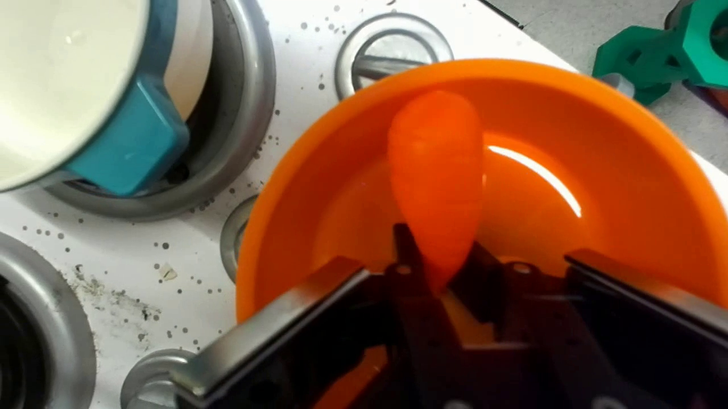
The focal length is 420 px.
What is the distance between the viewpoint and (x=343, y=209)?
0.180 meters

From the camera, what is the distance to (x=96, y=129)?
120mm

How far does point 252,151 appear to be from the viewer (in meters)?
0.199

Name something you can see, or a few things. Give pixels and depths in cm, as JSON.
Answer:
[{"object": "round orange plate", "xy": [632, 171], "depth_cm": 14.5}]

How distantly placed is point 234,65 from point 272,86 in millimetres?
19

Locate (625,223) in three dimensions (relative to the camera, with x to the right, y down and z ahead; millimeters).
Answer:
(99, 7, 157)

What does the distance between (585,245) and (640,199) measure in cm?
3.0

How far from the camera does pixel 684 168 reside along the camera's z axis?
13.1 cm

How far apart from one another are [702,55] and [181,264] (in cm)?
64.6

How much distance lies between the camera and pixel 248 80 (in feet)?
0.622

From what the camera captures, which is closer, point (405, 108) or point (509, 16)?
point (405, 108)

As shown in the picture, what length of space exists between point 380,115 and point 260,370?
0.093 m

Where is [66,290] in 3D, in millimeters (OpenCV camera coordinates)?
(-149, 43, 210)

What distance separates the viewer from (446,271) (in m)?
0.146

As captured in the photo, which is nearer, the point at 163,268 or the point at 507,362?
the point at 507,362

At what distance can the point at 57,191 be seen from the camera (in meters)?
0.201

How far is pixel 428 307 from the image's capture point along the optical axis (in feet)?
0.325

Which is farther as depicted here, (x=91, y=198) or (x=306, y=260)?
(x=91, y=198)
